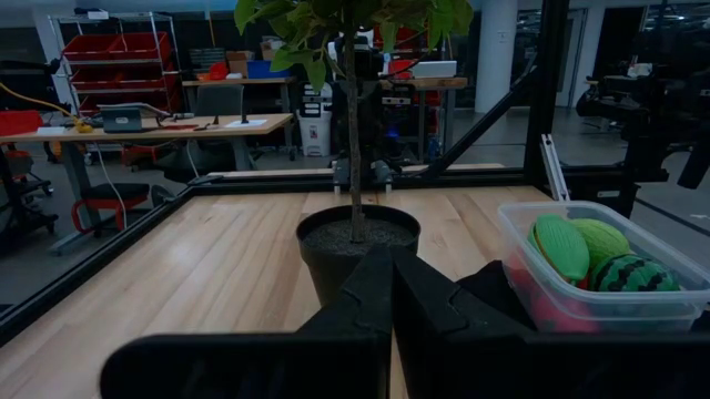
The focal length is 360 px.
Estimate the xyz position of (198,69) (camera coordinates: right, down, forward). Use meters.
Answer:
(-1.931, -1.615, 4.311)

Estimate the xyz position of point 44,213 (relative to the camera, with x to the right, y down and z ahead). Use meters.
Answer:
(-2.703, 0.091, 3.068)

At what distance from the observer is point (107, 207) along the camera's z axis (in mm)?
2763

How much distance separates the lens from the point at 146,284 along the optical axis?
45.5 cm

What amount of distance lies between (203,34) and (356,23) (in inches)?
192.13

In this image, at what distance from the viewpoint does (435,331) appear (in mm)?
62

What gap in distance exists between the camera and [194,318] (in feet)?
1.270

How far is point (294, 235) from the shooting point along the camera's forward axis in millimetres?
575

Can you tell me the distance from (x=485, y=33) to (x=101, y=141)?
177.84 inches

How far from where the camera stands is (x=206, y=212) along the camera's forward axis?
683 mm

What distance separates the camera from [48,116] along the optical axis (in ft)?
8.942

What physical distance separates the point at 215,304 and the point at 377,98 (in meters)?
0.380

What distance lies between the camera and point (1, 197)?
2.860 metres

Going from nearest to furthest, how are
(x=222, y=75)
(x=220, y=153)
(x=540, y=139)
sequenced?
1. (x=540, y=139)
2. (x=220, y=153)
3. (x=222, y=75)

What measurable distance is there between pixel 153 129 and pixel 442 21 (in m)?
2.414

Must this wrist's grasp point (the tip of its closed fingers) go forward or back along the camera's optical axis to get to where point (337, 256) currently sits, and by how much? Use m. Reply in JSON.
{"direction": "forward", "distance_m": 0.215}

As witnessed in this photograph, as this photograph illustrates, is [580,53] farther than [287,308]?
Yes

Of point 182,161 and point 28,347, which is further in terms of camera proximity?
point 182,161

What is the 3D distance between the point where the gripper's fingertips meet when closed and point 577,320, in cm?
24.5

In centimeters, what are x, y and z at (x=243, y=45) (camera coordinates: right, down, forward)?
(-140.3, -192.6, 438.4)

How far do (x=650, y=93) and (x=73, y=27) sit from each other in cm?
579.4

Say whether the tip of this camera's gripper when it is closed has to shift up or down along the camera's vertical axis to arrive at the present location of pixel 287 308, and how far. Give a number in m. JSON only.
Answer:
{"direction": "down", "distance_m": 0.099}

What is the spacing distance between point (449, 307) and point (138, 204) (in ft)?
10.901

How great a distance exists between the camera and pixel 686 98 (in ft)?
2.047

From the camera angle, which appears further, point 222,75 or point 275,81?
point 222,75

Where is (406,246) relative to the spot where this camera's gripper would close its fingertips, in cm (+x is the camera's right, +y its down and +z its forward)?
(3.4, 2.1, 21.8)

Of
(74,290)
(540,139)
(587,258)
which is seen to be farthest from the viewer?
(540,139)
